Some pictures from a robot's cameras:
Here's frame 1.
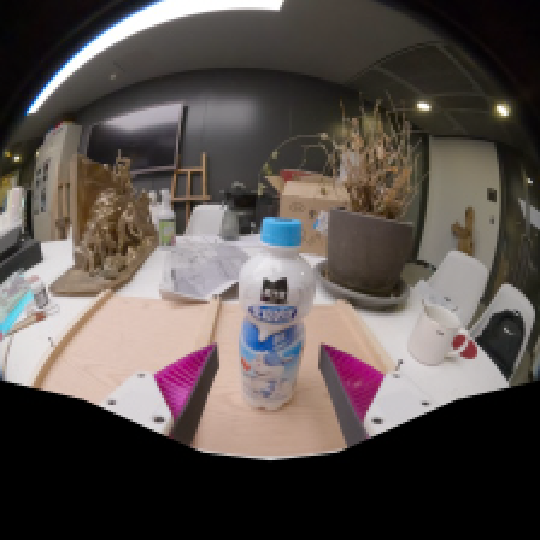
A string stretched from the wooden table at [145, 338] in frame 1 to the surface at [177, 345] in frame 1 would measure 6.2 centimeters.
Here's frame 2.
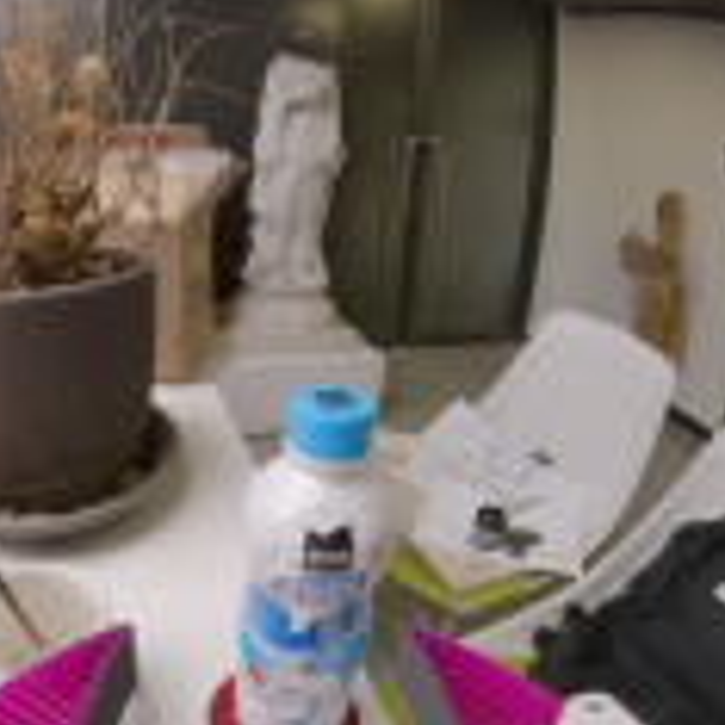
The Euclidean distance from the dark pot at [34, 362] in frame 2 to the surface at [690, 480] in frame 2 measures 87.4 centimeters.
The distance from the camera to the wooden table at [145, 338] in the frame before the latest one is 29.1 centimeters.
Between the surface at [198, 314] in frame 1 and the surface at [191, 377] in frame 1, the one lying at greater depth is the surface at [198, 314] in frame 1.
